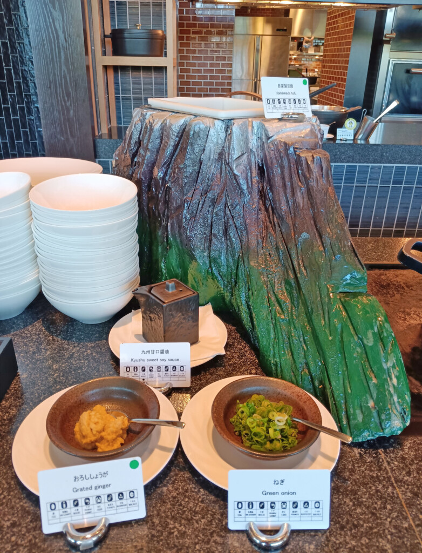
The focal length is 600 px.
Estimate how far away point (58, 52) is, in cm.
141.0
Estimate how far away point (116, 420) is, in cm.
65.0
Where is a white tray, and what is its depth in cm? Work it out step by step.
Pixel: (211, 107)
Edges: (148, 102), (263, 110)
Size in pixels = √((263 − 148)² + (110 − 102)²) = 115 px
True size ≈ 20.1 cm
Distance = focal length × true size / size in pixels = 600 × 20.1 / 115 = 104.9 cm
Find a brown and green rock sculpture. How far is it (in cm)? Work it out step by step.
Pixel: (269, 255)
Edges: (144, 108), (404, 426)
Size in pixels = √((404 − 144)² + (426 − 108)²) = 411 px
True size ≈ 64.2 cm
Distance = focal length × true size / size in pixels = 600 × 64.2 / 411 = 93.7 cm
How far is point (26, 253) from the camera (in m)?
0.902
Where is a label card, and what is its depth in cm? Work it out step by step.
Pixel: (91, 494)
Edges: (40, 503), (143, 484)
Size in pixels = √((143 − 40)² + (503 − 484)²) = 105 px
True size ≈ 10.6 cm
Distance = focal length × true size / size in pixels = 600 × 10.6 / 105 = 60.6 cm
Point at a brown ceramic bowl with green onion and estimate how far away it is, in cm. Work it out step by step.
Pixel: (274, 396)
Edges: (213, 404), (321, 420)
Size in pixels = √((321 − 213)² + (420 − 404)²) = 109 px
True size ≈ 12.5 cm
Distance = focal length × true size / size in pixels = 600 × 12.5 / 109 = 68.8 cm
